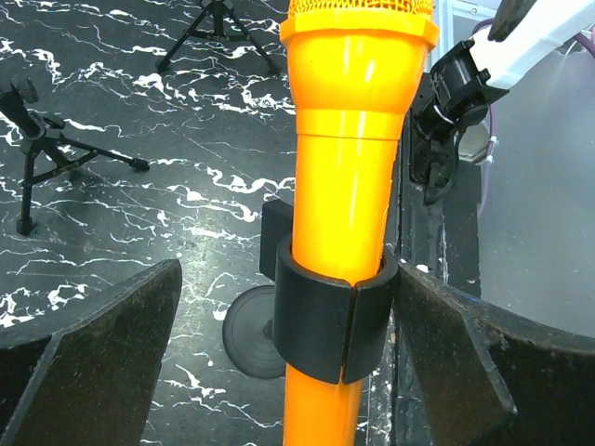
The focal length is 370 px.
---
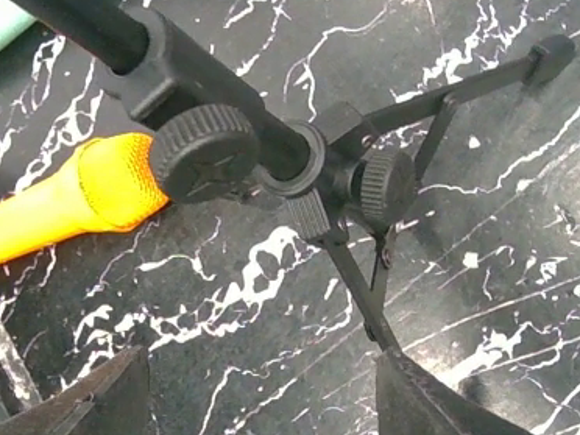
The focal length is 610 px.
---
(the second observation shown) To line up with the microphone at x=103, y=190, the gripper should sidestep left.
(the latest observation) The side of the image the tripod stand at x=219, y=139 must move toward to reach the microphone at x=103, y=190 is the left.
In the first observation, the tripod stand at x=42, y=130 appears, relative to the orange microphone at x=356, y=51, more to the left.
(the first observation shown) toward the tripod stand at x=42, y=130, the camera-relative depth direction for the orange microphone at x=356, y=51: farther
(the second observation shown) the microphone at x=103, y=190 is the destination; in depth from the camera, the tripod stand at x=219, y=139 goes farther
